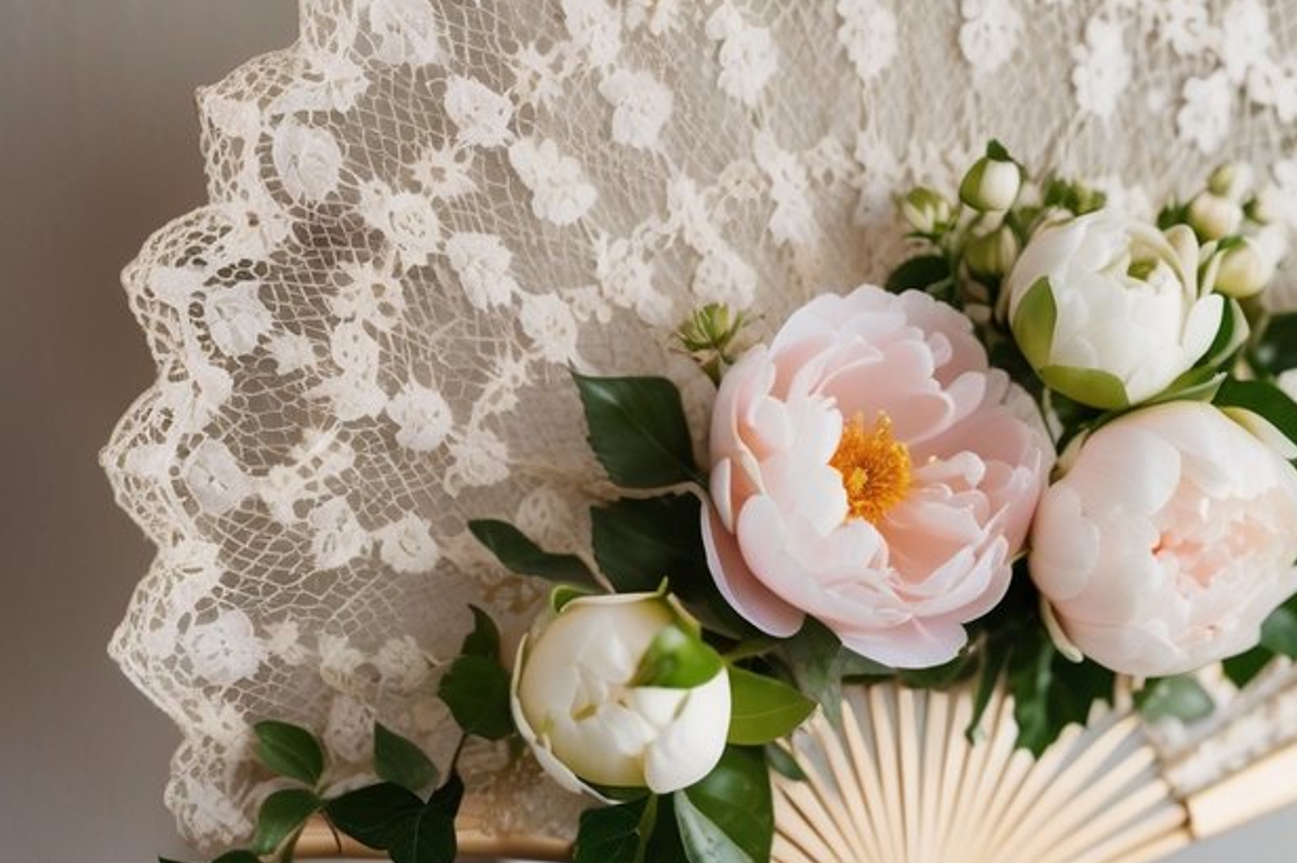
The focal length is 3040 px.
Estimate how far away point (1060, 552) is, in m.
0.684
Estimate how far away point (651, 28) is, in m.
0.729
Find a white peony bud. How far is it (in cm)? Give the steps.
Location: (1112, 308)
Endpoints: (1009, 289), (1220, 327)
Size in the image = √((1220 - 1009)² + (327 - 289)²) = 214 px
Real size ≈ 4.8 cm
Depth = focal length · real size / size in the image = 3040 · 4.8 / 214 = 68.2 cm
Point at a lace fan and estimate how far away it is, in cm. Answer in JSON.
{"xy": [771, 171], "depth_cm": 73.3}
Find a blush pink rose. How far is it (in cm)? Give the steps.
Location: (868, 474)
Endpoints: (864, 653), (879, 291)
Size in the image = √((879 - 864)² + (653 - 291)²) = 362 px
Real size ≈ 8.1 cm
Depth = focal length · real size / size in the image = 3040 · 8.1 / 362 = 68.0 cm
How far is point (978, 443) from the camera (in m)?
0.690
